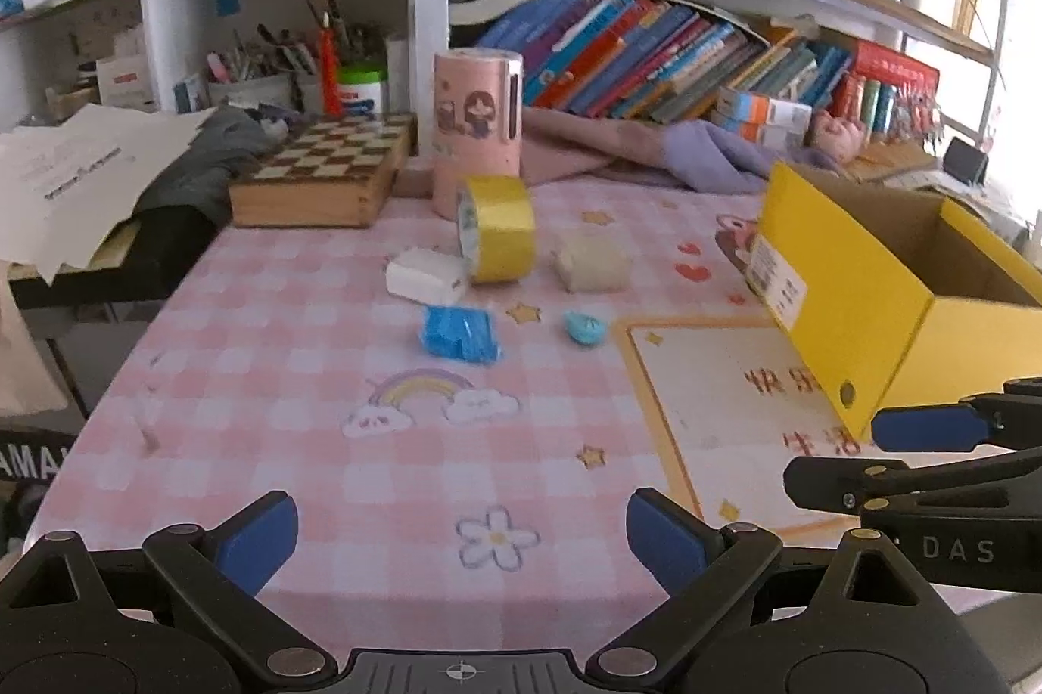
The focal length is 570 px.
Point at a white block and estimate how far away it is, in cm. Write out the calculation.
Pixel: (426, 276)
Endpoints: (385, 274), (467, 280)
Span in pixels = √((467 − 385)² + (280 − 274)²) = 82 px
Real span ≈ 6.2 cm
Distance = focal length × real span / span in pixels = 570 × 6.2 / 82 = 43.1 cm
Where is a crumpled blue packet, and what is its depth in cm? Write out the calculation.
Pixel: (460, 335)
Endpoints: (422, 330), (496, 338)
Span in pixels = √((496 − 422)² + (338 − 330)²) = 74 px
Real span ≈ 4.9 cm
Distance = focal length × real span / span in pixels = 570 × 4.9 / 74 = 37.7 cm
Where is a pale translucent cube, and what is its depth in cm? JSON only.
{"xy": [592, 263], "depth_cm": 43.3}
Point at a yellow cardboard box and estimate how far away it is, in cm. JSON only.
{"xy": [863, 293], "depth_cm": 30.4}
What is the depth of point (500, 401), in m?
0.345
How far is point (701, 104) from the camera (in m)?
0.718
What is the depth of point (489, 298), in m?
0.435
